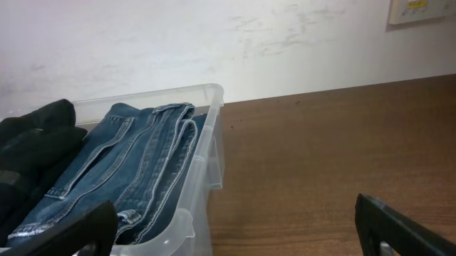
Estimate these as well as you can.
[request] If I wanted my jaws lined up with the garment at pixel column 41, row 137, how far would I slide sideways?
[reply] Probably 23 cm to the left.
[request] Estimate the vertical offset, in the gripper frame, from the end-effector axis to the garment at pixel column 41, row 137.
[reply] You'd move 6 cm down.
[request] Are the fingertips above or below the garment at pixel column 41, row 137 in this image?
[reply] The fingertips appear below the garment at pixel column 41, row 137 in the image.
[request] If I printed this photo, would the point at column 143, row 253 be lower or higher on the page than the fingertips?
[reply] The point at column 143, row 253 is lower in the photo.
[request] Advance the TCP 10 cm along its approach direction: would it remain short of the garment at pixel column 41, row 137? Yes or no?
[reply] yes
